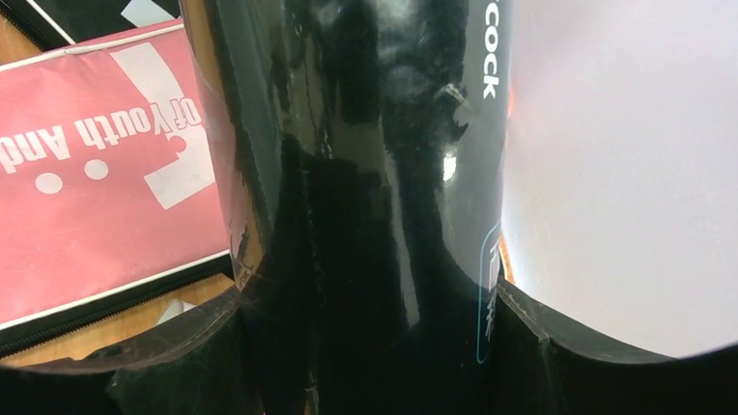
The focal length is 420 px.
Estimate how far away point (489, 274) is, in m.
0.094
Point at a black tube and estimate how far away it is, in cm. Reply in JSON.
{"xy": [354, 85], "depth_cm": 6.3}
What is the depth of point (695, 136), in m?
0.448
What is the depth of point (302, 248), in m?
0.076
